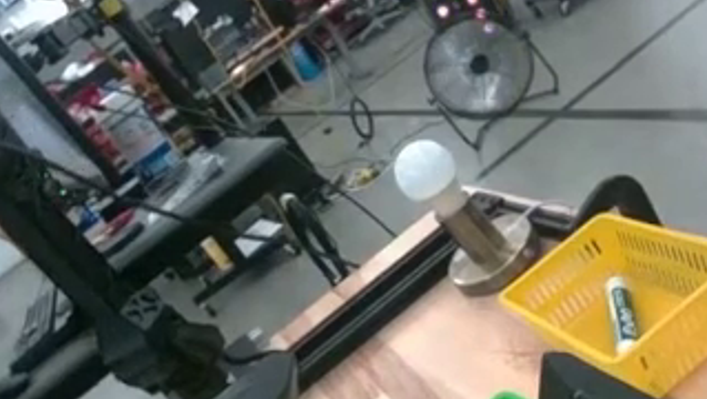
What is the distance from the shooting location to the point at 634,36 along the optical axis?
353.8 centimetres

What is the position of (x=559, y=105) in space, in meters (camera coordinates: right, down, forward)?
(0.973, -0.439, 3.430)

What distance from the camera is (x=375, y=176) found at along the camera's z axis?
3.767 meters

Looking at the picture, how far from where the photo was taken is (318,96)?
4.838 meters

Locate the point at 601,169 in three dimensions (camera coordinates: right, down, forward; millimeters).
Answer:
(925, -108, 2690)

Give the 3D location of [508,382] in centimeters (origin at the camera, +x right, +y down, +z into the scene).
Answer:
(12.3, 14.6, 56.2)

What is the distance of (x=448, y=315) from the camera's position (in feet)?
2.309

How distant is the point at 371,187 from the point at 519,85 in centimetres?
89.3

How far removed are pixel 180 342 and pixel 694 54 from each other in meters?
2.976

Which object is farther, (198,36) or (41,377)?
(198,36)

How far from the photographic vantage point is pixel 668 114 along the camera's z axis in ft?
9.087

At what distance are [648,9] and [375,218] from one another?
184.2cm

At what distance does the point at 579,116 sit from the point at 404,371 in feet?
9.190

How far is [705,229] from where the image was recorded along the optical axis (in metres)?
2.048

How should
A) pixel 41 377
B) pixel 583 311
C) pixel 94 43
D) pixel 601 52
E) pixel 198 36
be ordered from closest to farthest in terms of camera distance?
pixel 583 311, pixel 41 377, pixel 94 43, pixel 601 52, pixel 198 36

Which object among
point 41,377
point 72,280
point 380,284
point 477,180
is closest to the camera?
point 72,280

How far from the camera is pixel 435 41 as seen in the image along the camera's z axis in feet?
12.051

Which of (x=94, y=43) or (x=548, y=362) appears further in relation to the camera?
(x=94, y=43)

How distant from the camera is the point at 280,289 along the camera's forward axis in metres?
3.253

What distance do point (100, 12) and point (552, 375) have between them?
1.653 m

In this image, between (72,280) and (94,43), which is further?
(94,43)

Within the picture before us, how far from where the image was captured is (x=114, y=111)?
1.516 m
